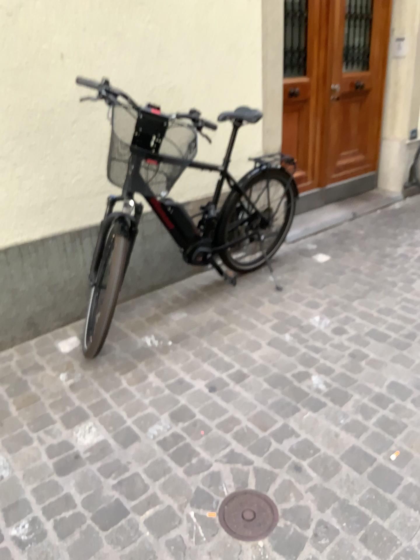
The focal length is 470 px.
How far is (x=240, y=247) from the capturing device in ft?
9.86

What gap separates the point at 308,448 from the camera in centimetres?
173

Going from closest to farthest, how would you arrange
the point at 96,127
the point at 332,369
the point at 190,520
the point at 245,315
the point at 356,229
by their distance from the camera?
the point at 190,520
the point at 332,369
the point at 96,127
the point at 245,315
the point at 356,229

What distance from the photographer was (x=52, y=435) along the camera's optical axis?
1853 millimetres

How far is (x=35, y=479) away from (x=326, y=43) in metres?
3.53

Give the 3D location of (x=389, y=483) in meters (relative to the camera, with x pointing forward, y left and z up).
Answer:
(1.59, -0.60, -0.69)

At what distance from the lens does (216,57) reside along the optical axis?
273 centimetres

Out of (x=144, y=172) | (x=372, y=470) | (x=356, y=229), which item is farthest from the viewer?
(x=356, y=229)

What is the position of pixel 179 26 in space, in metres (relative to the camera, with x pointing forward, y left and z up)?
(2.53, 0.17, 1.35)

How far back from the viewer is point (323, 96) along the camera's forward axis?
381cm

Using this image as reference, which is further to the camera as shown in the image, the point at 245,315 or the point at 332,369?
the point at 245,315

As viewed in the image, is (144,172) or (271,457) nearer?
(271,457)

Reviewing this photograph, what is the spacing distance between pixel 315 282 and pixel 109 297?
1.43 meters

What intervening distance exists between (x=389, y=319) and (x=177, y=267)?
129 cm

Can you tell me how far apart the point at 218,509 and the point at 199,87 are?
2192mm

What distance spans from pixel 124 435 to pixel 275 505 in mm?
638

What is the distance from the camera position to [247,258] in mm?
3182

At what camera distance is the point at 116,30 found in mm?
2312

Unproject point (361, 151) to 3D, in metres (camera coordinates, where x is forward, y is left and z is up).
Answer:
(4.41, -1.40, 1.19)

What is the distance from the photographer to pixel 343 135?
4242 mm

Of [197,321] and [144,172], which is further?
[197,321]

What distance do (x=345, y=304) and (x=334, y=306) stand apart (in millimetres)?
71

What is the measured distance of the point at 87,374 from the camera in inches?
86.3
